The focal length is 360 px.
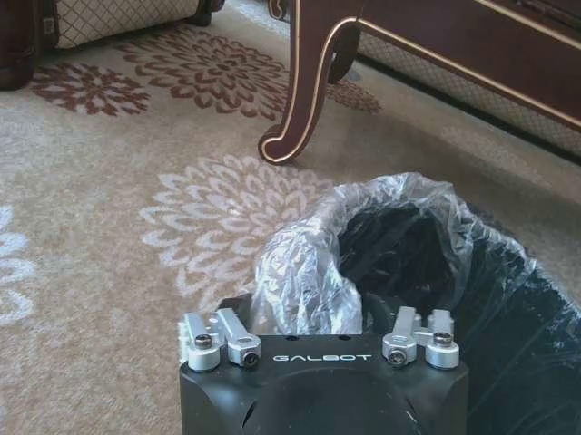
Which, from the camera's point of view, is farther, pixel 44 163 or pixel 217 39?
pixel 217 39

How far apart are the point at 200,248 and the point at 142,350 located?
0.169m

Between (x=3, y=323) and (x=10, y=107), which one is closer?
(x=3, y=323)

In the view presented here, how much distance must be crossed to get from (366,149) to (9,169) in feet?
2.522

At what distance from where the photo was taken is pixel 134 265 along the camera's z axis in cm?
45.9

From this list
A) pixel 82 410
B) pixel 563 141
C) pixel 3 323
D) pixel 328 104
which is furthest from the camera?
pixel 563 141

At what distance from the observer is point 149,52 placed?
938 mm

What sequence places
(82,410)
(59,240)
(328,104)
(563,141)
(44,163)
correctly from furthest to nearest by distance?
(563,141) > (328,104) > (44,163) > (59,240) > (82,410)

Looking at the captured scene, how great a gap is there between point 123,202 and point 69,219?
0.076 m

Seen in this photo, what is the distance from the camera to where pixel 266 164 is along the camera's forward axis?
2.437 feet

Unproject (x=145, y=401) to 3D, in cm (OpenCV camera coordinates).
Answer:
(-14.5, 17.7, 35.0)

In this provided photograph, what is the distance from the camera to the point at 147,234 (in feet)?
1.650

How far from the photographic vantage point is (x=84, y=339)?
0.373 meters

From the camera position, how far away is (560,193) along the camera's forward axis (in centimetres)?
131.2

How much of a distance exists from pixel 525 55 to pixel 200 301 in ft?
1.951

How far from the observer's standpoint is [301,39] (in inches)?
23.81

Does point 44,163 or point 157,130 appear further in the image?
point 157,130

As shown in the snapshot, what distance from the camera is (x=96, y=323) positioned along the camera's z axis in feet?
1.274

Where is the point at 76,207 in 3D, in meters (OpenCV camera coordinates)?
(-0.300, -0.021, 0.494)

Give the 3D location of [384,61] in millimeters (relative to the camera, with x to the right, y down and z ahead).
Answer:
(429, -754, 1650)

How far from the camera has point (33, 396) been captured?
1.060 ft

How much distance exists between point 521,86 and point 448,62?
12.0 centimetres

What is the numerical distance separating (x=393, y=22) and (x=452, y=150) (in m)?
0.794
